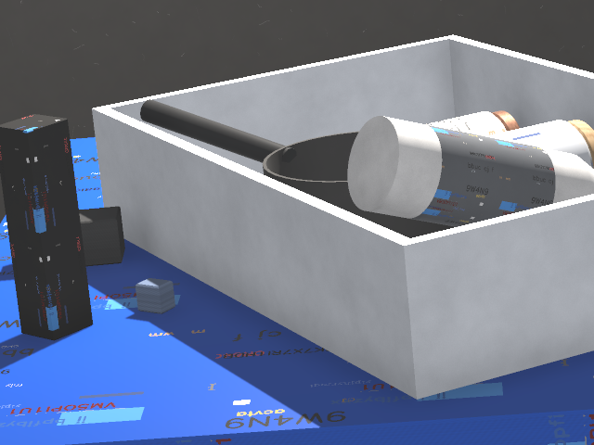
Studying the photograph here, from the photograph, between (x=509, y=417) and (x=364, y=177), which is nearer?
(x=509, y=417)

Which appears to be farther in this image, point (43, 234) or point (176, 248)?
point (176, 248)

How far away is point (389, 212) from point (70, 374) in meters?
0.285

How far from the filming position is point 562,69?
2.214 meters

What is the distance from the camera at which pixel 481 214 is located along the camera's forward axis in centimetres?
187.6

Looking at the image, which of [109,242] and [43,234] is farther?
[109,242]

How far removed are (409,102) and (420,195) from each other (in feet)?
1.808

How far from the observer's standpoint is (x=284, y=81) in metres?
2.314

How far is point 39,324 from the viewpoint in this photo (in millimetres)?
1970

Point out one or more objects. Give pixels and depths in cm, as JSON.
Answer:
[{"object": "block", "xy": [155, 296], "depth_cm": 200.1}]

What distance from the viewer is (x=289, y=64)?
4.624 meters

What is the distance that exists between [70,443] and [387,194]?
1.037ft

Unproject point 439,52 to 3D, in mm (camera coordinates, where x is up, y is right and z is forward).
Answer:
(172, 144, 2388)

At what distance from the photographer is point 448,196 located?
1853mm

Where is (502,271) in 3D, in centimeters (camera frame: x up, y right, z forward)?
(-3.6, 15.4, 176.5)

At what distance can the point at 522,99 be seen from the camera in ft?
7.496

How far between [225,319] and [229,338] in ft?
0.168

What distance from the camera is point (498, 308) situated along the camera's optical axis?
5.809 feet
